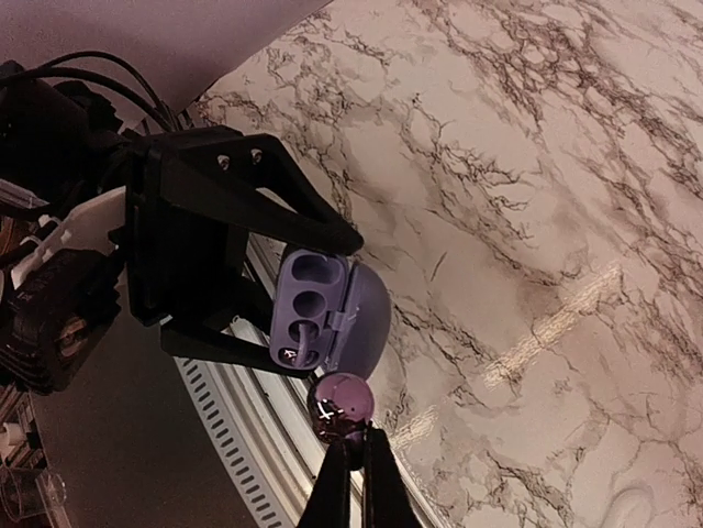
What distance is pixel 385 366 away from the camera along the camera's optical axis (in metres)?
0.317

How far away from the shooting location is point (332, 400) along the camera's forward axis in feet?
0.302

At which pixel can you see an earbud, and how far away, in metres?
(344, 404), 0.091 metres

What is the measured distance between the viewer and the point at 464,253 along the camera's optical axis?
32.0cm

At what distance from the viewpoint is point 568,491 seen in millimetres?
233

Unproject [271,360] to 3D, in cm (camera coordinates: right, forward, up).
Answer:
(-3.4, 17.5, -4.7)

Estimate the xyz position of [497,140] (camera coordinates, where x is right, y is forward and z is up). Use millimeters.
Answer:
(151, 337, 118)

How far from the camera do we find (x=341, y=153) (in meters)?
0.390

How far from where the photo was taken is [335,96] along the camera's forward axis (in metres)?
0.416

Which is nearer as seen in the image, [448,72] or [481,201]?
[481,201]

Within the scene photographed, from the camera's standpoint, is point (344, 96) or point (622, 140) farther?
point (344, 96)

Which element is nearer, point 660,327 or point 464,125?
point 660,327

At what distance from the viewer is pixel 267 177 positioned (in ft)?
0.553

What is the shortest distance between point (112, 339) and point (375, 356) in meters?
0.434

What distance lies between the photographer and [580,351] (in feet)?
0.864

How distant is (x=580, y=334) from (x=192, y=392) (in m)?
0.380

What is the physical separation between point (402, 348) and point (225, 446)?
0.672ft

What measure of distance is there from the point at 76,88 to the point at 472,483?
438 millimetres
